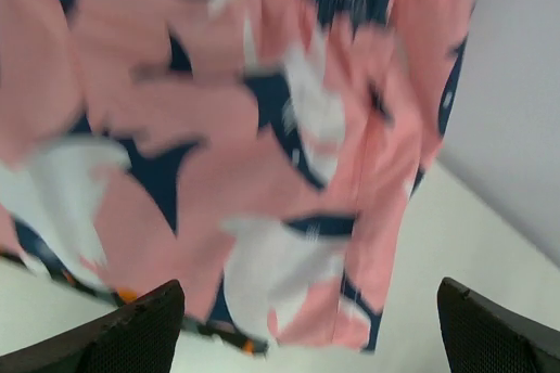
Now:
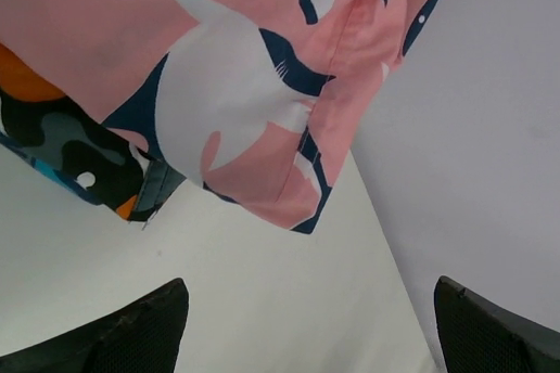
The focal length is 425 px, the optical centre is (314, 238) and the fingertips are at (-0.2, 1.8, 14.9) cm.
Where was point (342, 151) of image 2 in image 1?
[384, 276]
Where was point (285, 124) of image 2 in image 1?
[325, 277]
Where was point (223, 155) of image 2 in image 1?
[282, 321]
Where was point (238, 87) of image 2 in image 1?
[278, 269]
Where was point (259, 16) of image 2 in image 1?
[279, 210]
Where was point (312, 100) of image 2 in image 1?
[343, 247]
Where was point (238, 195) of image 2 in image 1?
[304, 346]
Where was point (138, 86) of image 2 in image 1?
[215, 297]
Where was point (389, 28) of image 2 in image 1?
[406, 139]
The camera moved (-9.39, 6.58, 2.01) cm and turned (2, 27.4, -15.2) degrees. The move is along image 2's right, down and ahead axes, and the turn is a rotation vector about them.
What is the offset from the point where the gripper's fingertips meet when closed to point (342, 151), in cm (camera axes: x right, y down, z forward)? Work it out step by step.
Match in image 1: (384, 276)
Lens distortion: small
Without the rotation = (384, 276) rotated by (-2, -27.4, 15.2) degrees = (162, 283)
Shift in x = 162 − 342 = -180 px
Pixels from centre = 162 − 314 = -152 px
Depth = (focal length × move right − pixels from centre × move ahead) ÷ shift = (425 × (-9.39) − (-152) × 2.01) ÷ (-180) = (-3990.75 − (-305.52)) ÷ (-180) = -3685.23 ÷ (-180) = 20.5 cm
Right of the camera = (x − centre x) × depth ÷ focal length = (342 − 314) × 20.5 ÷ 425 = 1.4 cm
Down from the camera = (y − centre y) × depth ÷ focal length = (151 − 238) × 20.5 ÷ 425 = -4.2 cm
From the fingertips = (right, down, depth) − fingertips = (1.4, -4.2, 20.5) − (-0.2, 1.8, 14.9) = (1.6, -6.0, 5.6) cm
If I closed now, would that point be between the fingertips? no
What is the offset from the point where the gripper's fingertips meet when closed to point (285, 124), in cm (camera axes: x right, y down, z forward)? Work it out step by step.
Match in image 1: (325, 277)
Lens distortion: small
Without the rotation = (325, 277) rotated by (-2, -27.4, 15.2) degrees = (95, 270)
Shift in x = 95 − 285 = -190 px
Pixels from centre = 95 − 314 = -219 px
Depth = (focal length × move right − pixels from centre × move ahead) ÷ shift = (425 × (-9.39) − (-219) × 2.01) ÷ (-190) = (-3990.75 − (-440.19)) ÷ (-190) = -3550.56 ÷ (-190) = 18.7 cm
Right of the camera = (x − centre x) × depth ÷ focal length = (285 − 314) × 18.7 ÷ 425 = -1.3 cm
Down from the camera = (y − centre y) × depth ÷ focal length = (124 − 238) × 18.7 ÷ 425 = -5.0 cm
From the fingertips = (right, down, depth) − fingertips = (-1.3, -5.0, 18.7) − (-0.2, 1.8, 14.9) = (-1.1, -6.8, 3.8) cm
If I closed now, would that point be between the fingertips? no
